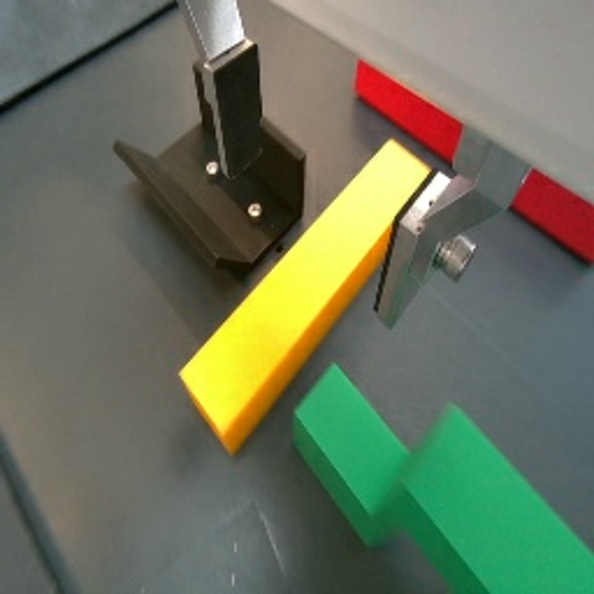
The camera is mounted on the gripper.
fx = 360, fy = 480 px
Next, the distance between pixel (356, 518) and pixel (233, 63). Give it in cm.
17.2 centimetres.
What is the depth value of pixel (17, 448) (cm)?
21.8 centimetres.
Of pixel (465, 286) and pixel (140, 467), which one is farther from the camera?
Pixel (465, 286).
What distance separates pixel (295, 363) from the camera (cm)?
22.7 centimetres.
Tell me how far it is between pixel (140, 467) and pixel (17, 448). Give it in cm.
7.7 centimetres.
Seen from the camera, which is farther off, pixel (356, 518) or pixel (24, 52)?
Pixel (24, 52).
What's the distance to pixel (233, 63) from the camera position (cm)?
14.4 centimetres.
